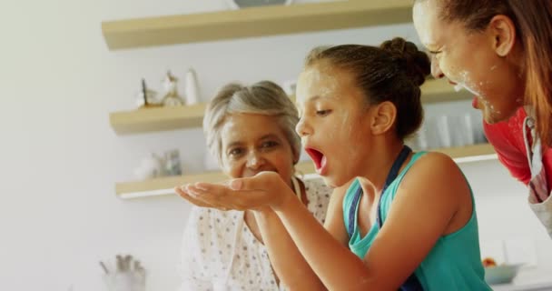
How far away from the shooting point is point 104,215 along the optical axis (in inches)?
152

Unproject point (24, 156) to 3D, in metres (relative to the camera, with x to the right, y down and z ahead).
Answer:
(-1.28, 0.06, 3.89)

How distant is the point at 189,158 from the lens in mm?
3898

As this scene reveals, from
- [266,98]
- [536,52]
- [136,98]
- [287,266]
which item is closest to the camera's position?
[536,52]

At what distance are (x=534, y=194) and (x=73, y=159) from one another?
2.89 m

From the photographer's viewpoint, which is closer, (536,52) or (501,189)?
(536,52)

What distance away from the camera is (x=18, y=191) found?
3883mm

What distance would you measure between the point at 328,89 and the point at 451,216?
0.99 ft

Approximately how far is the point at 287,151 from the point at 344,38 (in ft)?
6.72

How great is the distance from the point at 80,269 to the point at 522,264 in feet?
7.00

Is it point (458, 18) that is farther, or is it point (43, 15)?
point (43, 15)

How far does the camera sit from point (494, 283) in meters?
3.35

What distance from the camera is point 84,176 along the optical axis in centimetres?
388

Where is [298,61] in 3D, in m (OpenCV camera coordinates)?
(0.12, -0.44, 4.01)

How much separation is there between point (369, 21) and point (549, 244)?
1.47 meters

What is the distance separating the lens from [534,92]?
116 centimetres

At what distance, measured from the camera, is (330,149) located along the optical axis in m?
1.31

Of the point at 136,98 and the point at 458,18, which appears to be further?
the point at 136,98

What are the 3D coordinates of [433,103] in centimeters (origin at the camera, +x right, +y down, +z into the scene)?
(82, -22, 398)

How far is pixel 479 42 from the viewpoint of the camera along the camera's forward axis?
4.04 ft

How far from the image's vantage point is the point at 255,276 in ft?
7.11

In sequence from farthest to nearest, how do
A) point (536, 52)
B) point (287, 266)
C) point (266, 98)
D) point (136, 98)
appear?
point (136, 98)
point (266, 98)
point (287, 266)
point (536, 52)

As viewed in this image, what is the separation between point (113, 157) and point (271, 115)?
6.36ft
